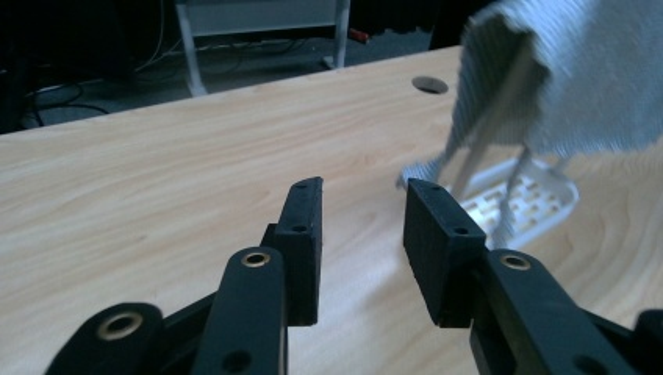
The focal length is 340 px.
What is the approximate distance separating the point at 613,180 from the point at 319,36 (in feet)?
6.513

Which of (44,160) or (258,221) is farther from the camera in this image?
(44,160)

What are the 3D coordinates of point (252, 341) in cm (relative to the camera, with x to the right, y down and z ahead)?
(-1.2, 2.2, 4.9)

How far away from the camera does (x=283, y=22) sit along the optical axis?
1.571m

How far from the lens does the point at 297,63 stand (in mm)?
1867

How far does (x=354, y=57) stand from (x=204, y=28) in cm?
89.5

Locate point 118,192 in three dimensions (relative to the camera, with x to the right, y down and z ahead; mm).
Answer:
(-174, 4, 275)

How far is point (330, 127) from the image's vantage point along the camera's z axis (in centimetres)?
36.6

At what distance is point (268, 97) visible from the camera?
397 millimetres

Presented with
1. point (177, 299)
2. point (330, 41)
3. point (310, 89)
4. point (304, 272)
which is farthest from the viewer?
point (330, 41)

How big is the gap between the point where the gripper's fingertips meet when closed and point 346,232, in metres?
0.156

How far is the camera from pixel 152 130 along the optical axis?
33.6cm

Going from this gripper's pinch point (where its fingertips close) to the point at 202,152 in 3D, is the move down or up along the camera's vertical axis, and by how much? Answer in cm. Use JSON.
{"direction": "up", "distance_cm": 4.1}

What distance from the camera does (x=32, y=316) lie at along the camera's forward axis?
20.2cm

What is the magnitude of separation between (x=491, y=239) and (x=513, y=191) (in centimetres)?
6.7

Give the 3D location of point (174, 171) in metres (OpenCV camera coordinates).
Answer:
(-0.139, -0.015, 0.299)

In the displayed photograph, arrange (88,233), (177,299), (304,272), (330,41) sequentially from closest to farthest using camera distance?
(304,272) → (177,299) → (88,233) → (330,41)

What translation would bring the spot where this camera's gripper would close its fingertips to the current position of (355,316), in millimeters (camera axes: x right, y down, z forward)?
(6, 76, 106)

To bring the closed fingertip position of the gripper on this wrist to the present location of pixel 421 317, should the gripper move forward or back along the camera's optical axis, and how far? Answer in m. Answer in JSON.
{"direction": "forward", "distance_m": 0.109}

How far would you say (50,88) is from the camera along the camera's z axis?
1.468 metres

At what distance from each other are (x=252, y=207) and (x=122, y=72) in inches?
52.62

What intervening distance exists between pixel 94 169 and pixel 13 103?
1341 mm

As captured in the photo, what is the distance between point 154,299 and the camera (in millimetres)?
215

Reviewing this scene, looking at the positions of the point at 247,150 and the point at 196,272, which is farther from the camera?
the point at 247,150

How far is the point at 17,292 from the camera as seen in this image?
0.693ft

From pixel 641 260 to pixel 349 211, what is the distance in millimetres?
239

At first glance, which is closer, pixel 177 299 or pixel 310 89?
pixel 177 299
